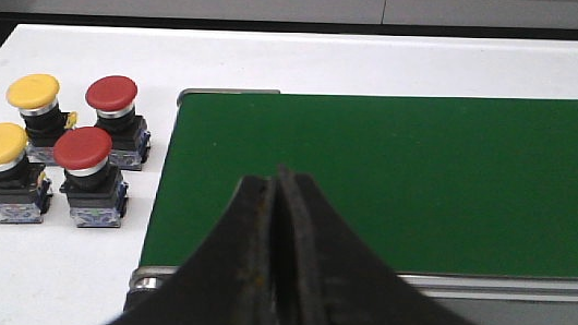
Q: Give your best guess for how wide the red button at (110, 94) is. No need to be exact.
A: About 4 cm.
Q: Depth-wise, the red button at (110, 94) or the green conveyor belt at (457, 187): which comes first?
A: The green conveyor belt.
